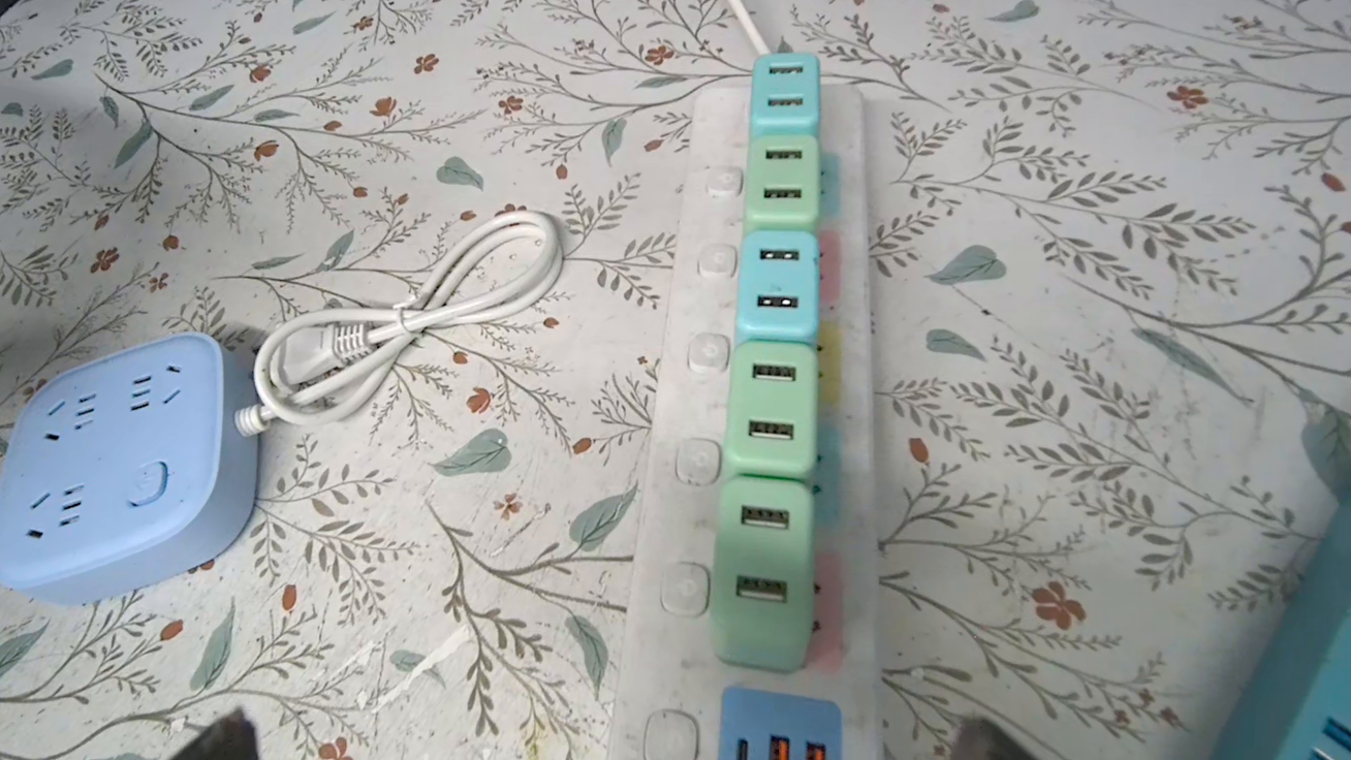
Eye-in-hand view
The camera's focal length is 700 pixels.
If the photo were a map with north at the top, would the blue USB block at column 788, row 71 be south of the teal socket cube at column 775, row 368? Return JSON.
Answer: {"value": "no"}
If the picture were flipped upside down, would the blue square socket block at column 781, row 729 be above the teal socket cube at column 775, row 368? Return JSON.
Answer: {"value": "yes"}
